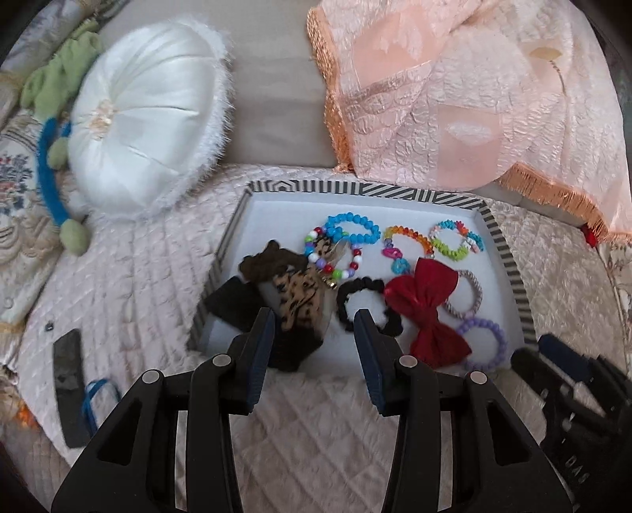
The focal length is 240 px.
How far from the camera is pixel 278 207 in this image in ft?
1.039

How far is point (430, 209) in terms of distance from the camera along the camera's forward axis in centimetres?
30.2

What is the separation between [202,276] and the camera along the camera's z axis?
26.1 centimetres

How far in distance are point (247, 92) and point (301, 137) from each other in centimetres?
12.8

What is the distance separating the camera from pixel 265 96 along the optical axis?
338mm

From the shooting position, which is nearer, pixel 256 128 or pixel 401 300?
pixel 401 300

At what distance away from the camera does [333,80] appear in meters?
0.273

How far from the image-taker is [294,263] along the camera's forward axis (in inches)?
9.15

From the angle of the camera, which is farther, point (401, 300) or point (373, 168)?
point (373, 168)

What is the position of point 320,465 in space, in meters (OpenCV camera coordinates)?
(0.006, 0.163, 0.141)

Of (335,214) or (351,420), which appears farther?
(335,214)

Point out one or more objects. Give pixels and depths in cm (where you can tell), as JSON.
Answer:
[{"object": "red bow", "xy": [426, 307], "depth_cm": 20.3}, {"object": "peach fringed cloth", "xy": [453, 98], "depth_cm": 25.0}, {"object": "purple bead bracelet", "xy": [488, 343]}, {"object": "blue bead bracelet", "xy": [352, 228]}, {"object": "black scrunchie", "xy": [366, 304]}, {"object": "rainbow bracelet", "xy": [406, 239]}]

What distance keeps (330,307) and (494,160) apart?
0.329m

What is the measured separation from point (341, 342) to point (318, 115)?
33.9 centimetres

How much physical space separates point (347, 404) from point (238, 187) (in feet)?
1.102

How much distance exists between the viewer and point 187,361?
0.200 metres

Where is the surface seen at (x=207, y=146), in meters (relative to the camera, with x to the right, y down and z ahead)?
(-0.146, -0.155, 0.290)

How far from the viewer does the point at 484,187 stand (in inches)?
12.95
